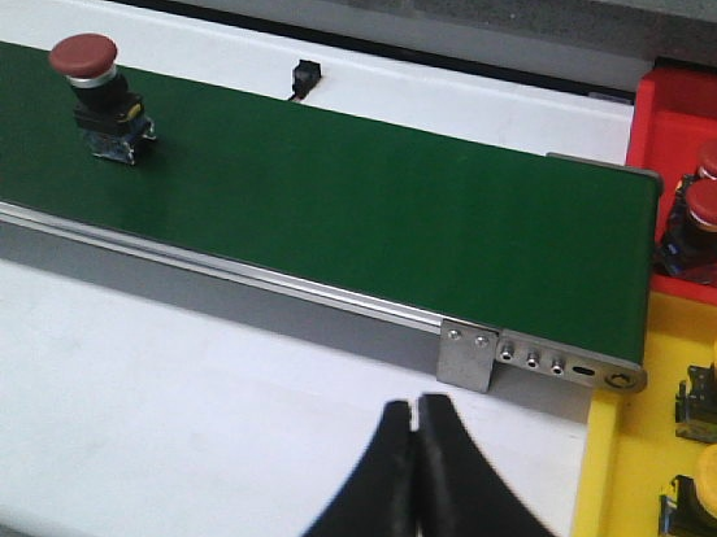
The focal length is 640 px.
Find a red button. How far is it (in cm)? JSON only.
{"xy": [85, 55], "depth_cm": 38.4}
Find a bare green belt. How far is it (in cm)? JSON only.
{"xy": [509, 249], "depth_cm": 38.7}
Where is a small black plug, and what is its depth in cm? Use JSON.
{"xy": [307, 73], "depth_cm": 60.2}
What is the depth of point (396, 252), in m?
0.385
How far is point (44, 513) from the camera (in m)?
0.358
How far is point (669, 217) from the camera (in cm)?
47.5
